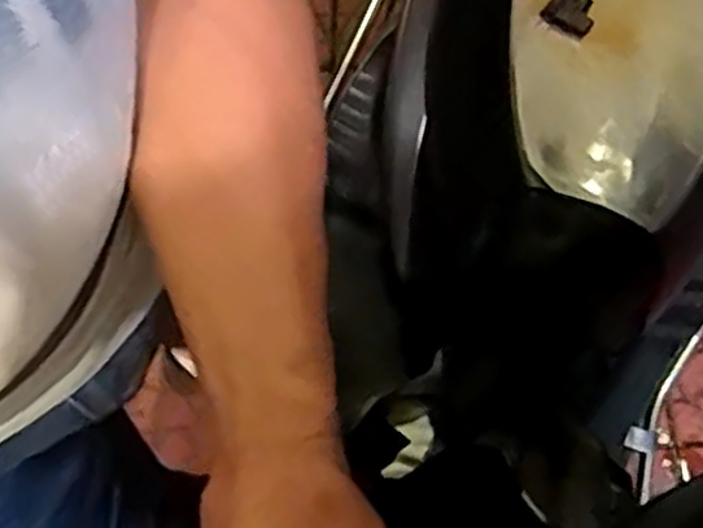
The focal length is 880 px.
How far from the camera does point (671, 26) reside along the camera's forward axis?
2.311 ft

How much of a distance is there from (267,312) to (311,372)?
1.28 inches

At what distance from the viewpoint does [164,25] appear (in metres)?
0.364

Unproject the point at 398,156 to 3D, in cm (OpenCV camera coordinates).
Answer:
(5.4, -12.0, 96.4)

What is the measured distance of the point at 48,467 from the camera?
60.1cm

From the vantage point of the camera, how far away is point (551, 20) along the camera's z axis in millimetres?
702

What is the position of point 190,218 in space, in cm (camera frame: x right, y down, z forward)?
(-6.7, -2.0, 38.1)

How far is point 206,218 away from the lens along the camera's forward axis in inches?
14.86

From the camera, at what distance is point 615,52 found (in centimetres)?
69.7

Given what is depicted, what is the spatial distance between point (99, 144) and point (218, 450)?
13.4cm

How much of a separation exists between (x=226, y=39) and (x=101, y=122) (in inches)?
2.34

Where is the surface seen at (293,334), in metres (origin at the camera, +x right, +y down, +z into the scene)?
(-0.023, 0.028, 0.379)

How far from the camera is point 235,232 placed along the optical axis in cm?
37.4

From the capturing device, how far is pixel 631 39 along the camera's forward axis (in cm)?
69.6

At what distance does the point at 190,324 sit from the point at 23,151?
0.361 feet

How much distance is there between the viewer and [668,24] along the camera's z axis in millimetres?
705
